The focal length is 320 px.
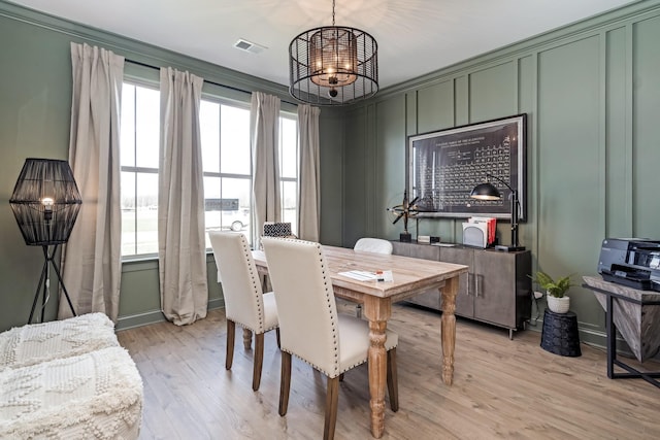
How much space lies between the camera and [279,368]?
7.91 ft

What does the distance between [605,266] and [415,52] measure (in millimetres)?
2589

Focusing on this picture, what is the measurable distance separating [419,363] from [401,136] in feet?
9.39

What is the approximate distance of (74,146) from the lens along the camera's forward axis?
9.29 ft

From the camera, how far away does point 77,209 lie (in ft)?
8.29

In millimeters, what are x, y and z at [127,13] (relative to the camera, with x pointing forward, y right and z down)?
(2705, -1707, -1738)

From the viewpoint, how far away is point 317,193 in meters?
4.63

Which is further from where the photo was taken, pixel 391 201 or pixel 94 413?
pixel 391 201

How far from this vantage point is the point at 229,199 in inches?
155

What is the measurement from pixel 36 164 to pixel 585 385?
4.18 metres

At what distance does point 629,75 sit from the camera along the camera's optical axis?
8.56ft

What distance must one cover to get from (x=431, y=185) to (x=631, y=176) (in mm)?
1780

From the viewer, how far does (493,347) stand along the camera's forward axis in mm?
2758

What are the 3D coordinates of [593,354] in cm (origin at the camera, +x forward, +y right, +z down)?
(261, 214, 110)

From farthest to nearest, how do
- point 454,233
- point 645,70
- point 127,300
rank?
point 454,233 > point 127,300 > point 645,70

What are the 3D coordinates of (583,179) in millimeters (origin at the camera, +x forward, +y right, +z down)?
(2844, 2242, -356)

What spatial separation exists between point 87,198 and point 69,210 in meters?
0.43

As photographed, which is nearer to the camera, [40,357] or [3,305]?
[40,357]

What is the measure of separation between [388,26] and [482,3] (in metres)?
0.76

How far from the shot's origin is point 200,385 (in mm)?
2158

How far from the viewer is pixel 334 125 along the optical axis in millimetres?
4969

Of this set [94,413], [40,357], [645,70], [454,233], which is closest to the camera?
[94,413]

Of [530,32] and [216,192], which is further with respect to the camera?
[216,192]
